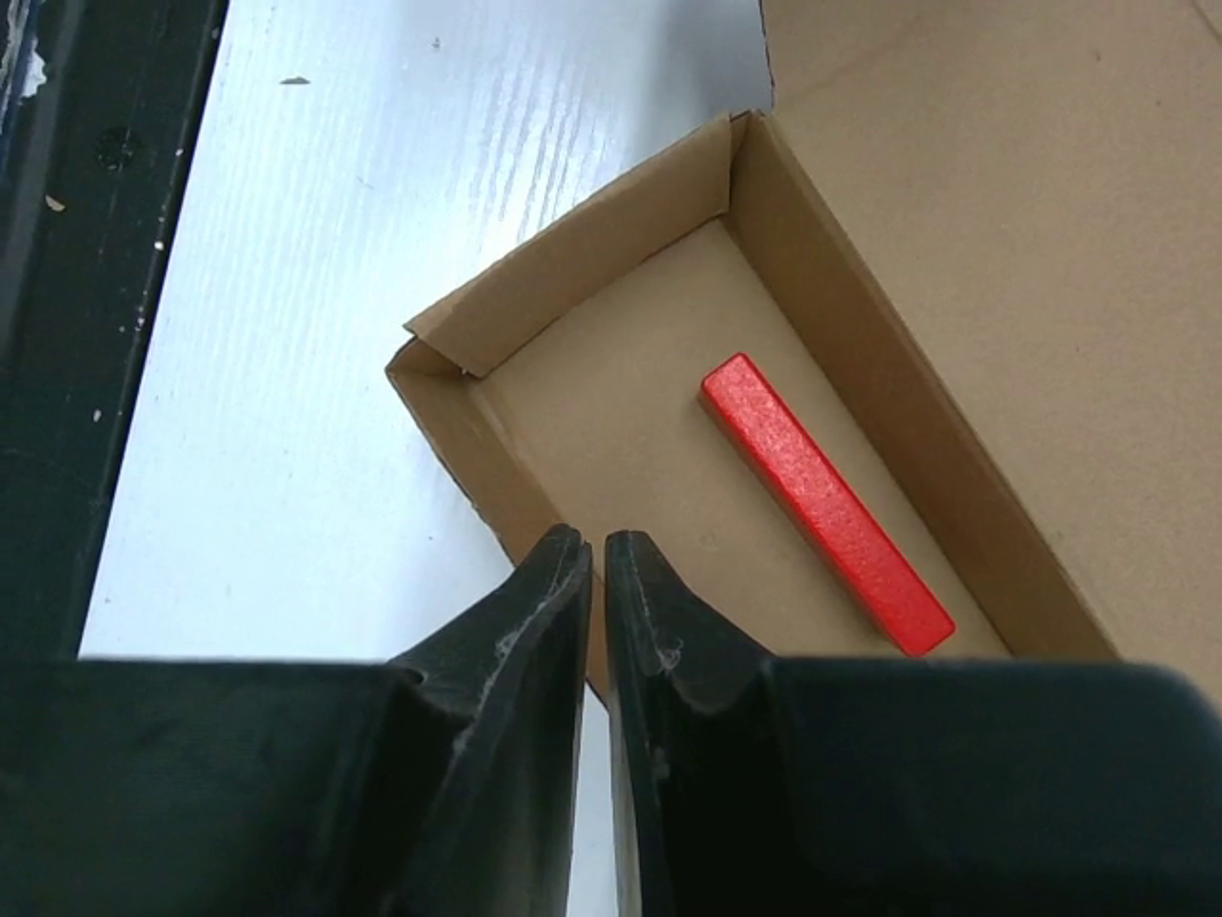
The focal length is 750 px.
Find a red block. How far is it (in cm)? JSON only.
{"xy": [739, 400], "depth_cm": 18.4}
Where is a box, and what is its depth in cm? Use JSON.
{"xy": [961, 243], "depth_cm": 16.1}
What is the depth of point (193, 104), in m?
0.237
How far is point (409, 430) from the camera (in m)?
0.225
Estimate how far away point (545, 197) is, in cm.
22.3
